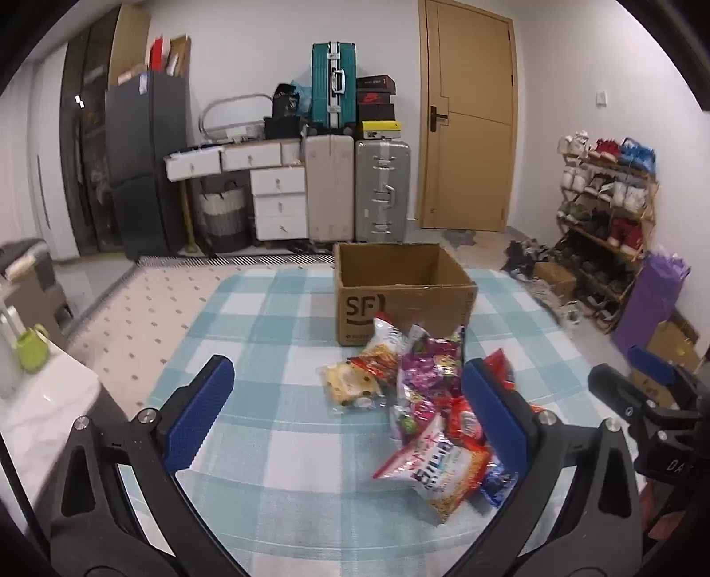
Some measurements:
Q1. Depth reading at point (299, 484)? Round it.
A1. Approximately 0.3 metres.

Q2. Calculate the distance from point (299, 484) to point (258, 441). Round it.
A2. Around 0.1 metres, point to point.

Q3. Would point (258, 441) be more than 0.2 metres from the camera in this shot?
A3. Yes

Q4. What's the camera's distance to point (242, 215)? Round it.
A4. That's 2.2 metres.

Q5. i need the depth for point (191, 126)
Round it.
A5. Looks like 2.1 metres.

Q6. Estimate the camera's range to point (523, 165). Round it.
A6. I'd estimate 2.7 metres.

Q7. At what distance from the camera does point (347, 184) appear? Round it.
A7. Approximately 2.0 metres.

